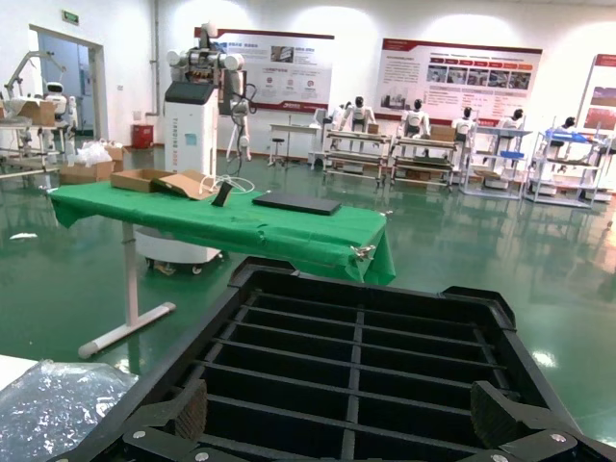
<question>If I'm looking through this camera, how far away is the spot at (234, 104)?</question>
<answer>2.74 meters</answer>
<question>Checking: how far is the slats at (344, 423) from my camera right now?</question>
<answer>0.29 meters</answer>
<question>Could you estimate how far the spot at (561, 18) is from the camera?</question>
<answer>7.58 meters</answer>
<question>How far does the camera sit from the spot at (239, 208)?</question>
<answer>1.43 meters</answer>
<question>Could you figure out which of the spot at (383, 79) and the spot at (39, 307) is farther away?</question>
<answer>the spot at (383, 79)</answer>
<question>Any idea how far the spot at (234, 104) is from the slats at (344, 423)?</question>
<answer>2.74 meters</answer>
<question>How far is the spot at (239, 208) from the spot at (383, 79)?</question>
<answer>8.02 meters</answer>
